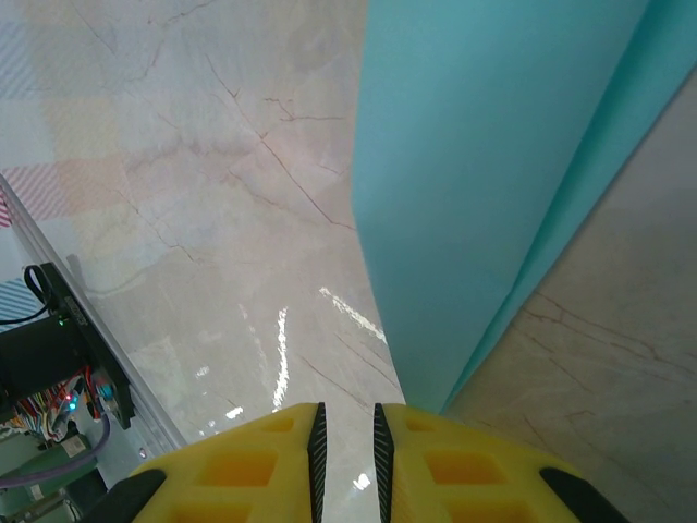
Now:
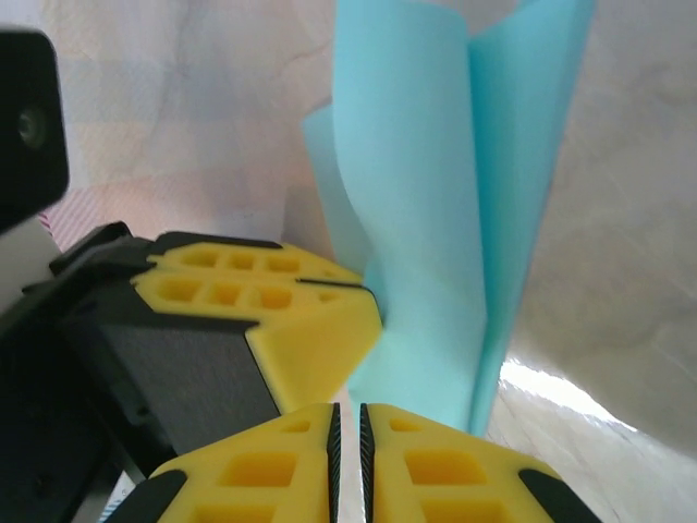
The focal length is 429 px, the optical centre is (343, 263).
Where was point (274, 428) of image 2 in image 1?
on the gripper
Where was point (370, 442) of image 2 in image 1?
on the gripper
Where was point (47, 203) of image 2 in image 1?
moved
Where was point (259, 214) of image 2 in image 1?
out of view
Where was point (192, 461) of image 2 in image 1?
on the gripper
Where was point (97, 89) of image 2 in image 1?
out of view
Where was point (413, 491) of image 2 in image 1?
on the gripper
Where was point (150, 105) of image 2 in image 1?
out of view
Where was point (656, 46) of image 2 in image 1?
out of view
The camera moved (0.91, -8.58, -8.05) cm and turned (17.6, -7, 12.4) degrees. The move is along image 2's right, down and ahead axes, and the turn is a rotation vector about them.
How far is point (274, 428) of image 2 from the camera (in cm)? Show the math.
In image 1: it moves with the camera, so can't triangulate
Depth by eye ≈ 7.7 cm
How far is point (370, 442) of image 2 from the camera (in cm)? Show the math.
In image 1: it moves with the camera, so can't triangulate
Depth by eye ≈ 7.4 cm
